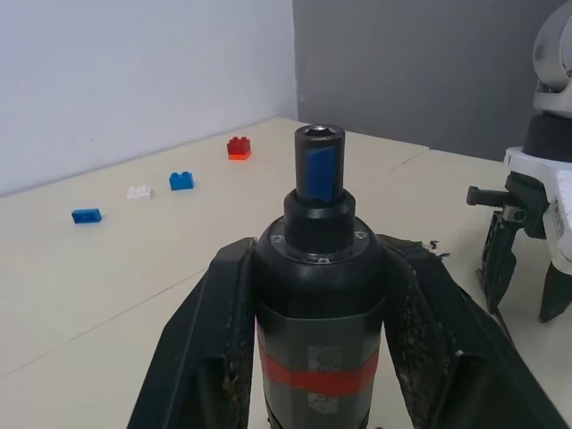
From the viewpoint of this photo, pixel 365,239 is 8.2 cm away.
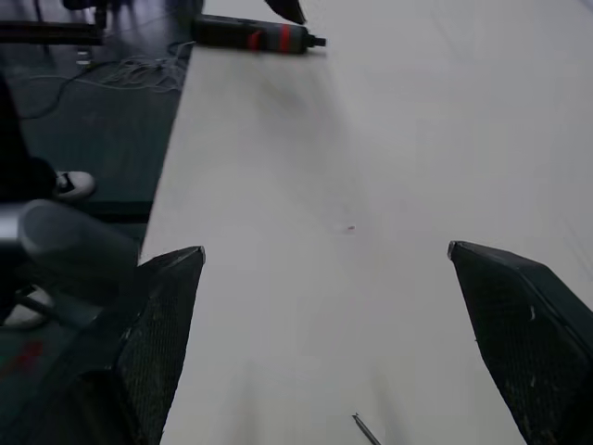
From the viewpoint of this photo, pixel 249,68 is 45.7 cm away.
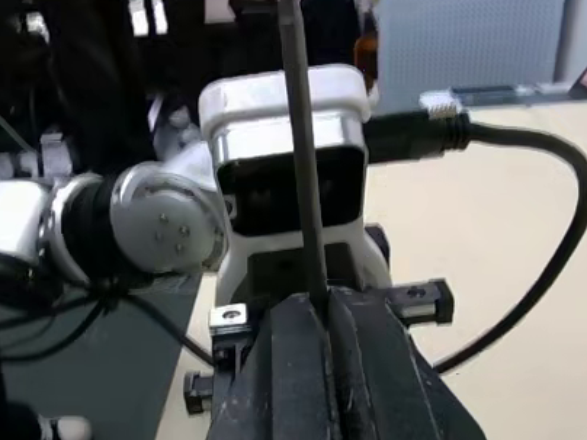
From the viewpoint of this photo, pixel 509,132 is 19.3 cm away.
